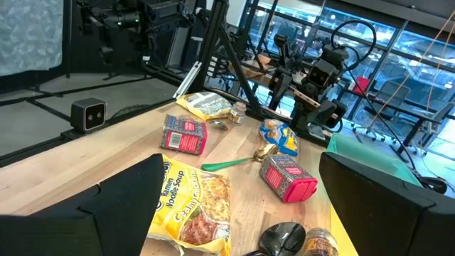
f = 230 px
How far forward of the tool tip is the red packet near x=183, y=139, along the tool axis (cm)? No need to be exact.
29
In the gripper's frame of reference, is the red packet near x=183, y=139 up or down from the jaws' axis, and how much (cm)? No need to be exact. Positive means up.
-11
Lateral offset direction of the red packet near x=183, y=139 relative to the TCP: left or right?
left
